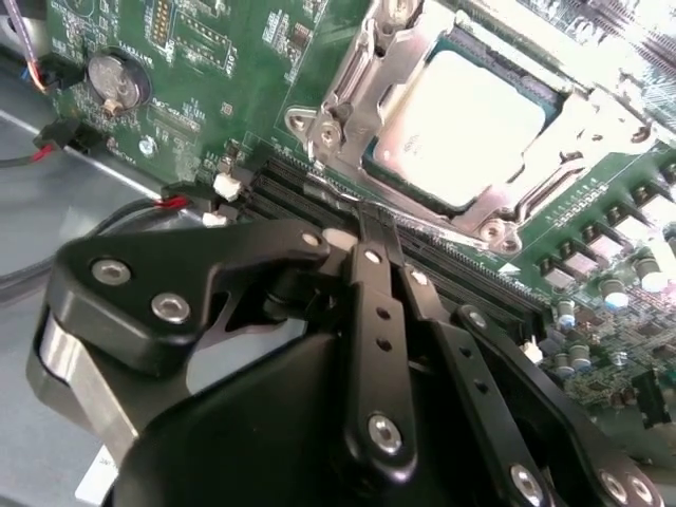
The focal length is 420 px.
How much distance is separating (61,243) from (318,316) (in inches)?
4.47

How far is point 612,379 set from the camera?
20.1 centimetres

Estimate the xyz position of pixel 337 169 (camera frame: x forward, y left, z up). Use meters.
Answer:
(0.156, 0.000, 0.030)

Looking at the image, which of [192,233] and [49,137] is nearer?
[192,233]

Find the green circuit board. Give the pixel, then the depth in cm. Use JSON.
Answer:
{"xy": [211, 63], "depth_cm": 14.4}

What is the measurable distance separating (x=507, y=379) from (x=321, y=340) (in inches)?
1.95

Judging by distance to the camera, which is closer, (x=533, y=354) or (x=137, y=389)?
(x=137, y=389)

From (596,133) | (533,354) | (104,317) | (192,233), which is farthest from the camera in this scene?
(533,354)

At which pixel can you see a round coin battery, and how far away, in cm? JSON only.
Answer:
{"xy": [111, 76], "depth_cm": 15.0}

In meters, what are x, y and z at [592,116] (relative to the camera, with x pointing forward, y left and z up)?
(0.119, -0.073, 0.039)

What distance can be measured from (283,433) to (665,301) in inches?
6.66

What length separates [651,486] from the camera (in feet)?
0.27

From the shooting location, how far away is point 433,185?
0.14 m

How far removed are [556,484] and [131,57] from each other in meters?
0.18

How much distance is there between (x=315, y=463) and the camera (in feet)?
0.20

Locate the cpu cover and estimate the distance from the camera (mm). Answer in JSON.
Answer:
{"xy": [364, 74], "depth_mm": 128}

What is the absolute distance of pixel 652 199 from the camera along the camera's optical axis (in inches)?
5.12

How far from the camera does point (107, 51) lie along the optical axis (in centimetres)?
14.8

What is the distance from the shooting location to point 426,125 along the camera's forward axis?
0.13 meters

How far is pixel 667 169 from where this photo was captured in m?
0.13
